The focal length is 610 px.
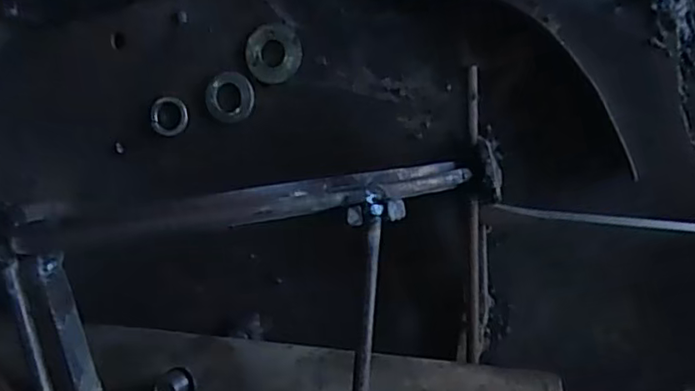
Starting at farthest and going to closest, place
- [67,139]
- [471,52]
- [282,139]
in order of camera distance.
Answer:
[67,139]
[282,139]
[471,52]

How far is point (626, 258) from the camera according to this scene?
0.250m

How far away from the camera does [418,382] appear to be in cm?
22.4

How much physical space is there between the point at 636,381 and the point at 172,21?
10.38 inches

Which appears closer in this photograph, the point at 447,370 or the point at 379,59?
the point at 447,370

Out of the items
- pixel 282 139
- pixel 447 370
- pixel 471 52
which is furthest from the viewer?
pixel 282 139

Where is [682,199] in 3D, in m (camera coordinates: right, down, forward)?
(0.132, 0.002, 0.242)

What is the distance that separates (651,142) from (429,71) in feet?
0.309

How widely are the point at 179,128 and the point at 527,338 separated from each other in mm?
189

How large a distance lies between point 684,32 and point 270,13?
0.179m

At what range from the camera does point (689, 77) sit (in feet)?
0.850

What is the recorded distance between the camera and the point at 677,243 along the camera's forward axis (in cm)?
24.2

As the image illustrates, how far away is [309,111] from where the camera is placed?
28.0 cm

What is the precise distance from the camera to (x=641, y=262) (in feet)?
0.812

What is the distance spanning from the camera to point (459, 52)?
26.0 cm

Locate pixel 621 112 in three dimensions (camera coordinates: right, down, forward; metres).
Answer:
(0.111, -0.034, 0.247)

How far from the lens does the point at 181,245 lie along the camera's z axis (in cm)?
31.0

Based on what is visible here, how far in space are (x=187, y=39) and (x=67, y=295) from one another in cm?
14.8

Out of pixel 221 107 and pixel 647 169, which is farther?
pixel 221 107

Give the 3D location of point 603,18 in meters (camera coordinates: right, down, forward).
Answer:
(0.102, -0.071, 0.244)

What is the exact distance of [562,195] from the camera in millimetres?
255

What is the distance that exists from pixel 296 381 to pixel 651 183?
0.161 metres
